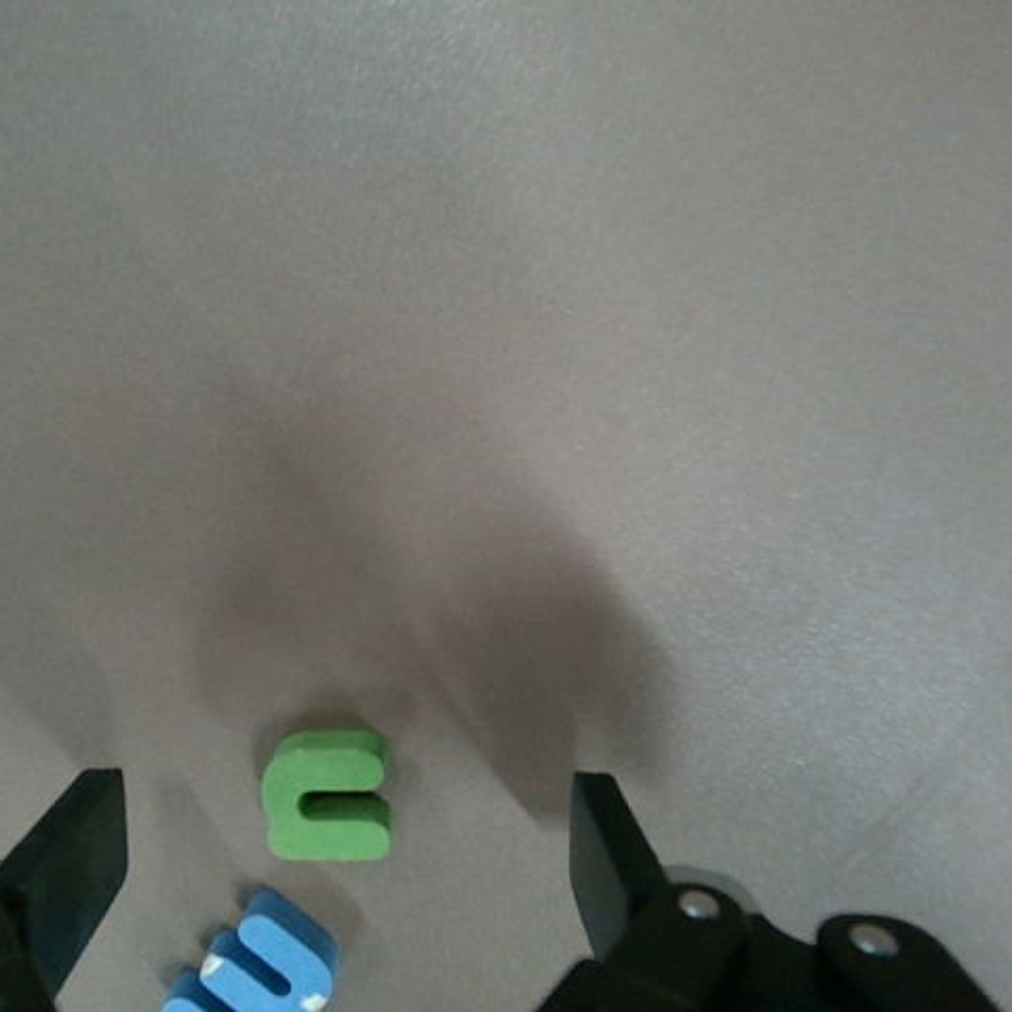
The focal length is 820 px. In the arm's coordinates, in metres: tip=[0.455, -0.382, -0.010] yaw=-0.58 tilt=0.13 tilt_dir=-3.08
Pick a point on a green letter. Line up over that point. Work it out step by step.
Green letter: pixel (329, 795)
Where the gripper would land: (347, 824)
Gap right in the image ≈ -0.002 m
Gap up in the image ≈ 0.009 m
Image right, in the arm's axes = (cos(yaw), sin(yaw)) = (cos(-0.58), sin(-0.58)) = (0.836, -0.548)
Image up, in the arm's axes = (-sin(yaw), cos(yaw)) = (0.548, 0.836)
Move = gap right · image right + gap up · image up = -0.002 · (0.836, -0.548) + 0.009 · (0.548, 0.836) = (0.003, 0.009) m
New position = tip + move = (0.455, -0.382) + (0.003, 0.009) = (0.458, -0.373) m
Distance to move = √(0.003² + 0.009²) = 0.009 m
Already lined up (within 0.02 m)? 0.009 < 0.02, so yes
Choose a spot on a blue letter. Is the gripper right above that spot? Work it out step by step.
Blue letter: pixel (256, 964)
Where the gripper would land: (347, 824)
Gap right in the image ≈ -0.019 m
Gap up in the image ≈ -0.029 m
Image right, in the arm's axes = (cos(yaw), sin(yaw)) = (cos(-0.58), sin(-0.58)) = (0.836, -0.548)
Image up, in the arm's axes = (-sin(yaw), cos(yaw)) = (0.548, 0.836)
Move = gap right · image right + gap up · image up = -0.019 · (0.836, -0.548) + (-0.029) · (0.548, 0.836) = (-0.032, -0.014) m
New position = tip + move = (0.455, -0.382) + (-0.032, -0.014) = (0.423, -0.396) m
Distance to move = √((-0.032)² + (-0.014)²) = 0.035 m
Lined up (within 0.02 m)? 0.035 ≥ 0.02, so no
